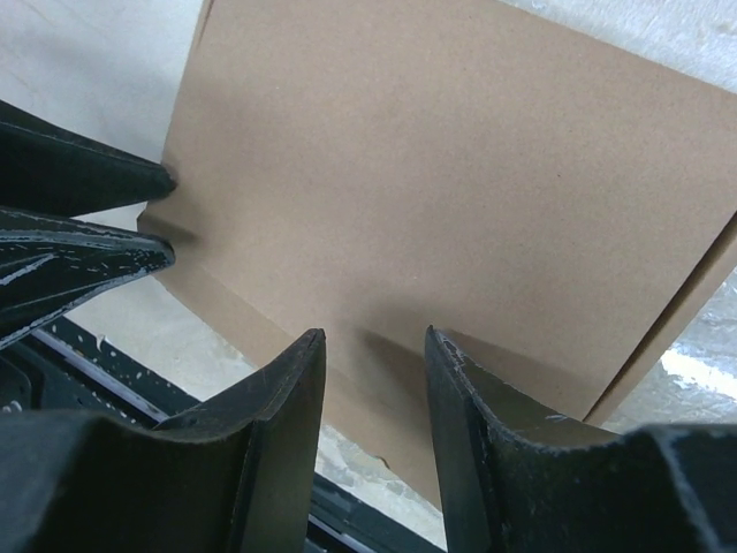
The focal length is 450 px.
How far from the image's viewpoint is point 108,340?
0.965 ft

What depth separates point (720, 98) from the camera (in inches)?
4.55

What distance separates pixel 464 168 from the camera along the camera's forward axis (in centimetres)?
14.3

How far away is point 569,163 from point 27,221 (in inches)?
6.42

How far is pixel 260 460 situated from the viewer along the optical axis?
0.218 feet

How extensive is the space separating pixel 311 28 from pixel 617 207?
0.388 feet

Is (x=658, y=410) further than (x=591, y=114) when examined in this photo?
Yes

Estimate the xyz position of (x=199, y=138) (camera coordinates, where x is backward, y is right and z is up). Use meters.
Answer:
(-0.183, -0.072, 0.059)

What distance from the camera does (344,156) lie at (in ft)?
0.521

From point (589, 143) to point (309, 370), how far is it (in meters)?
0.100

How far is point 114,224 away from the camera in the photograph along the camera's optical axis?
10.38 inches

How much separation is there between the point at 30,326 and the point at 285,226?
3.78 inches

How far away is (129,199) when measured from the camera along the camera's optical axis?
0.186 m

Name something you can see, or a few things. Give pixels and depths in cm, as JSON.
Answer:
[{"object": "box", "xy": [461, 186], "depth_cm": 14.4}]

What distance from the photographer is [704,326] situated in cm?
15.5

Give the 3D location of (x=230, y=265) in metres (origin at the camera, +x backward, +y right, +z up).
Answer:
(-0.184, -0.060, 0.007)

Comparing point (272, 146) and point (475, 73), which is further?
point (272, 146)

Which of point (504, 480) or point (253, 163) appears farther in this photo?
point (253, 163)
